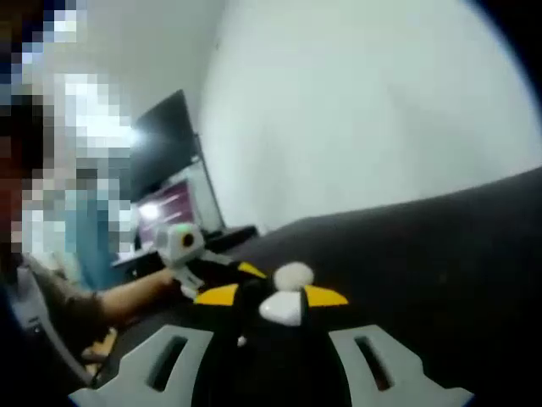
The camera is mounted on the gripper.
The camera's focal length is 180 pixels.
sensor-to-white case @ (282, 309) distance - 6 inches.
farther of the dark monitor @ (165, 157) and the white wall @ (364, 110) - The dark monitor.
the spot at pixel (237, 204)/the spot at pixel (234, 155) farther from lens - The spot at pixel (237, 204).
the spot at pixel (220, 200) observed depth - 76 inches.
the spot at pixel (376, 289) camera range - 5 inches.
